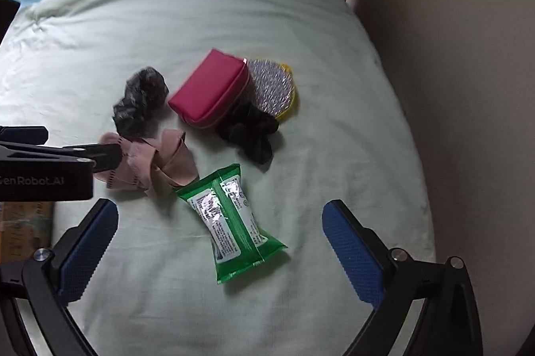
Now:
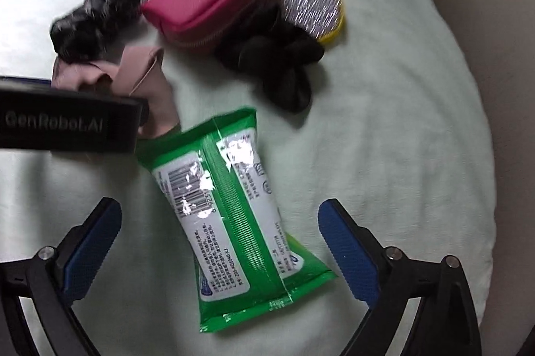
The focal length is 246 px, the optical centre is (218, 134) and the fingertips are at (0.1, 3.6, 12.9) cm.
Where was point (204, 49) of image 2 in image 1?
[209, 129]
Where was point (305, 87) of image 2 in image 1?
[268, 148]
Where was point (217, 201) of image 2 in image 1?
[222, 211]
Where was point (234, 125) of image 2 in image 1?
[228, 173]
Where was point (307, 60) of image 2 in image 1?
[268, 133]
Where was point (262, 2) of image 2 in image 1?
[242, 97]
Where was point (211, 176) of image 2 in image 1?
[218, 199]
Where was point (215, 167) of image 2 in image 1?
[220, 195]
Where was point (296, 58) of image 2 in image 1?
[261, 132]
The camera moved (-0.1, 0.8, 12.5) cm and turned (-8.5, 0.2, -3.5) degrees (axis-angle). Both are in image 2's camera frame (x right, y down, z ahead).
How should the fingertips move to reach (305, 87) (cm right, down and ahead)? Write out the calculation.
In image 1: (268, 148)
Lens distortion: too large to triangulate
Estimated depth ~ 14.5 cm
Right of the camera ~ 5.4 cm
Down from the camera ~ -2.9 cm
From the fingertips = (right, down, depth) - fingertips = (5.4, -2.9, 14.5) - (0.1, 3.6, 12.9) = (5.3, -6.5, 1.6) cm
Would the fingertips close on that exact spot? no
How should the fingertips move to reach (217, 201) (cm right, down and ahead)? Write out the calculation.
In image 1: (222, 211)
Lens distortion: too large to triangulate
Estimated depth ~ 11.6 cm
Right of the camera = (x - centre x) * depth / focal length = (217 - 218) * 11.6 / 246 = 0.0 cm
Down from the camera = (y - centre y) * depth / focal length = (201 - 134) * 11.6 / 246 = 3.2 cm
From the fingertips = (right, down, depth) - fingertips = (0.0, 3.2, 11.6) - (0.1, 3.6, 12.9) = (-0.1, -0.4, -1.3) cm
Would the fingertips close on that exact spot? yes
